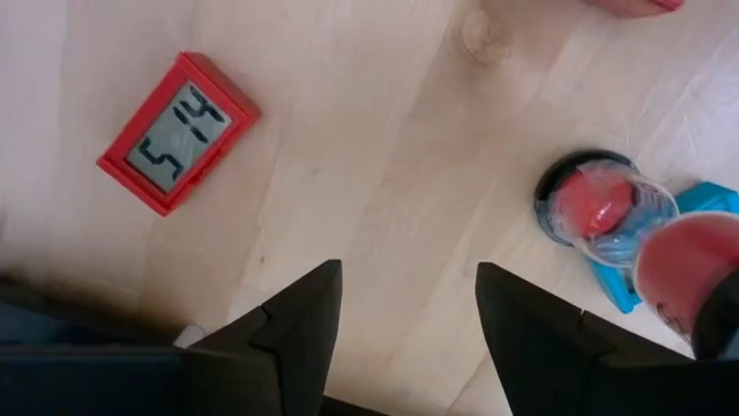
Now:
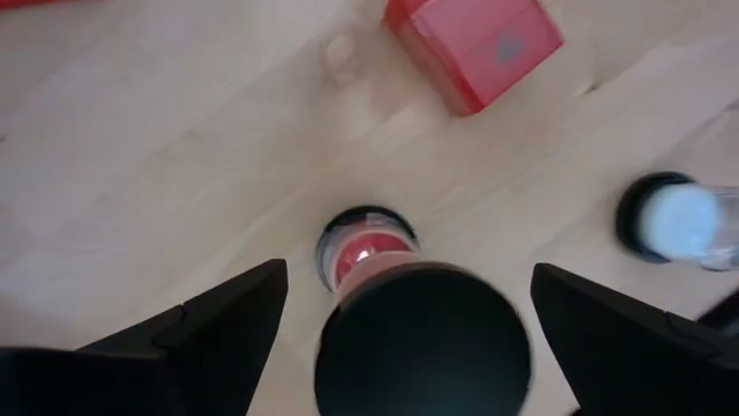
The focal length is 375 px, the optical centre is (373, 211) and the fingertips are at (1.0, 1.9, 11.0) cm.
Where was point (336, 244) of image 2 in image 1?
[564, 211]
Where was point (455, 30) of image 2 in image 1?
out of view
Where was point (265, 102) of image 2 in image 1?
[429, 120]
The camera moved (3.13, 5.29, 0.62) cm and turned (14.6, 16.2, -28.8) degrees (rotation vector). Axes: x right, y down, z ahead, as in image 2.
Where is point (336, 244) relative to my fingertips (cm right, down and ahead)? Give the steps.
Match in image 1: (564, 211)
Lens distortion: small
With the camera's turn undone = (564, 211) rotated by (-14.6, -16.2, 28.8) degrees = (410, 366)
Parallax in y = 366 - 244 = 122 px
Pixels from centre = 366 - 211 = 155 px
Depth = (focal length * move down - pixels from centre * move ahead) / parallax = (375 * 5.29 - 155 * 0.62) / 122 = (1983.75 - 96.1) / 122 = 1887.65 / 122 = 15.5 cm
Right of the camera = (x - centre x) * depth / focal length = (336 - 373) * 15.5 / 375 = -1.5 cm
Down from the camera = (y - centre y) * depth / focal length = (244 - 211) * 15.5 / 375 = 1.4 cm
Offset = (right, down, depth) - fingertips = (-1.5, 1.4, 15.5) - (1.0, 1.9, 11.0) = (-2.5, -0.5, 4.5) cm
Between the fingers? no
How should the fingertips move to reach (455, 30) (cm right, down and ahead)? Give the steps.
Match in image 1: out of view, so can't triangulate
Depth by eye ~ 13.9 cm
Right of the camera = (x - centre x) * depth / focal length = (455 - 373) * 13.9 / 375 = 3.0 cm
Down from the camera = (y - centre y) * depth / focal length = (30 - 211) * 13.9 / 375 = -6.7 cm
Offset = (right, down, depth) - fingertips = (3.0, -6.7, 13.9) - (1.0, 1.9, 11.0) = (2.0, -8.6, 2.9) cm
Between the fingers? no
